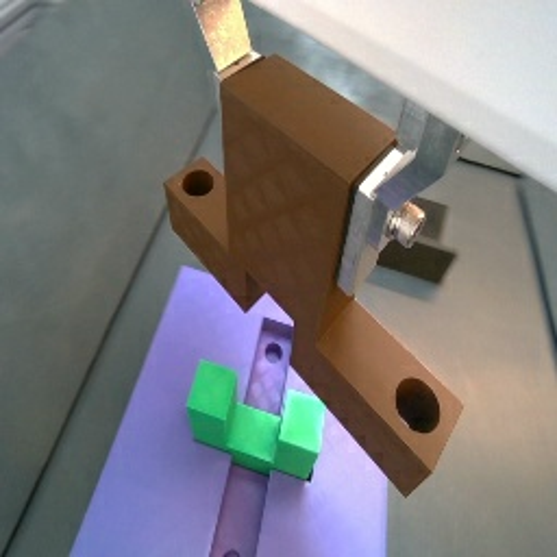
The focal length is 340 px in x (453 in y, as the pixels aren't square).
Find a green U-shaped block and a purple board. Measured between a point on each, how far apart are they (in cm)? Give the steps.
Green U-shaped block: pixel (255, 440), depth ≈ 28.5 cm
Purple board: pixel (159, 492), depth ≈ 27.0 cm
Difference across the image ≈ 8.0 cm
Depth difference = 28.5 - 27.0 = 1.5 cm
Total distance = √(difference across the image² + depth difference²) = √(8.0² + 1.5²) = 8.1 cm
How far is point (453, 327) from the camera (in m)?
0.430
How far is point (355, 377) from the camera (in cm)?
16.3
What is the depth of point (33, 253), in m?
0.334
